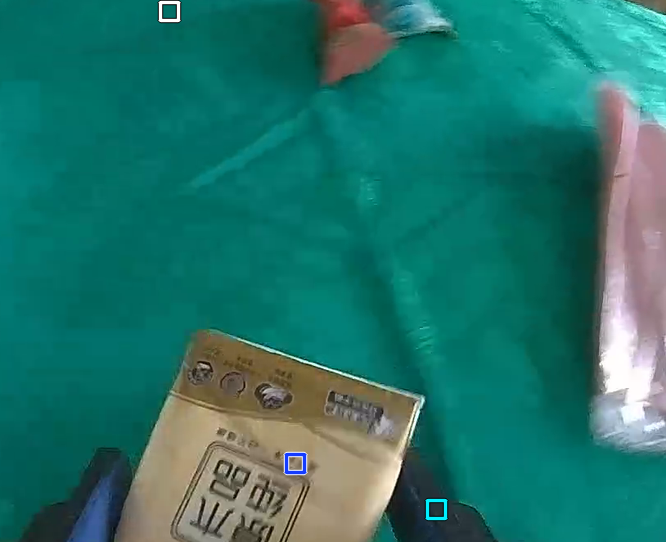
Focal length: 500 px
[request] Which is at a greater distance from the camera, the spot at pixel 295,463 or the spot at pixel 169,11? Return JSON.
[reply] {"result": "spot at pixel 169,11"}
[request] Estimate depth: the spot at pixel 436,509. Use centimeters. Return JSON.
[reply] {"result_cm": 8.6}
